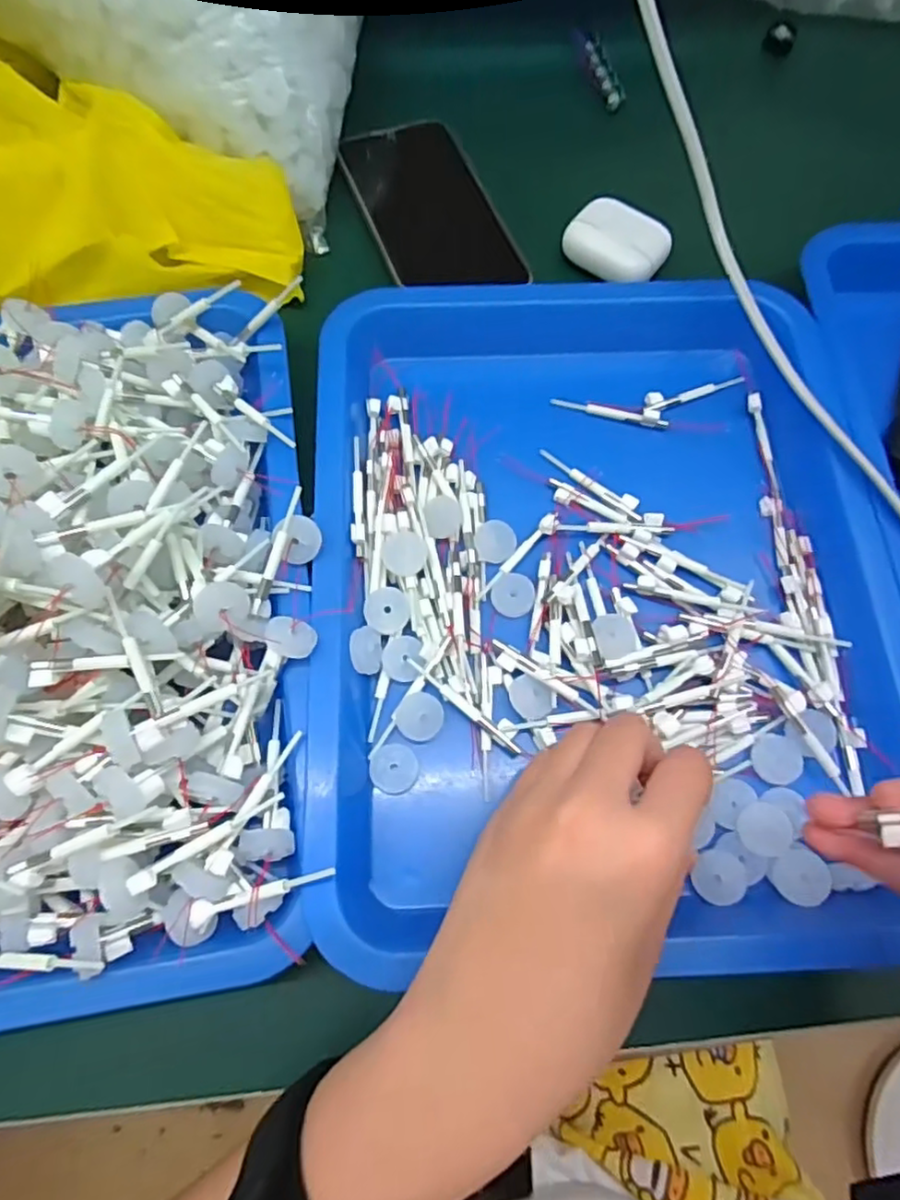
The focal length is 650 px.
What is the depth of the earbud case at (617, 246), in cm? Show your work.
Endpoints: (571, 220), (661, 268)
Physical span ≈ 6.0 cm
Apparent span = √((661 − 571)² + (268 − 220)²) = 102 px
Depth = focal length × physical span ÷ apparent span = 650 × 6.0 ÷ 102 = 38.2 cm
